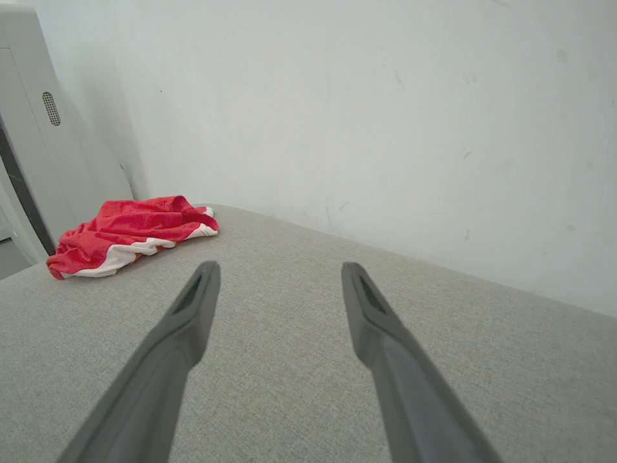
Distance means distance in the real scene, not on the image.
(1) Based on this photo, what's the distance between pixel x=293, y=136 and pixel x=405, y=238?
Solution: About 300 millimetres.
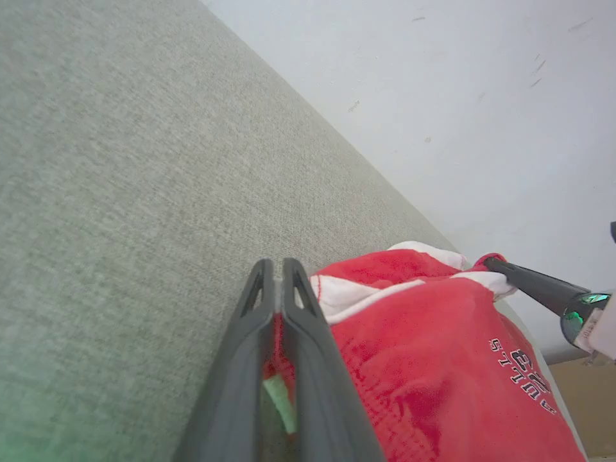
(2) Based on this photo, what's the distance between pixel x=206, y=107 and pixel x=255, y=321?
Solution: About 123 millimetres.
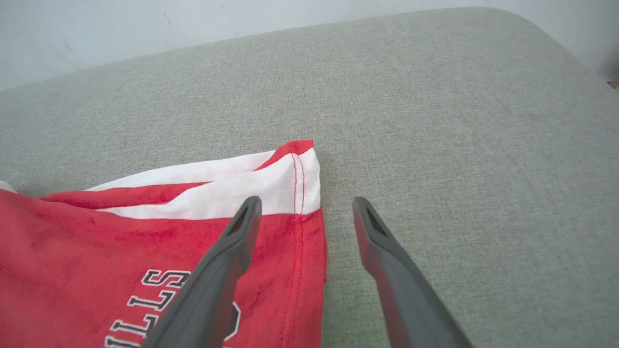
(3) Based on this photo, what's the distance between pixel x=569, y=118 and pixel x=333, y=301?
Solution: About 246 millimetres.
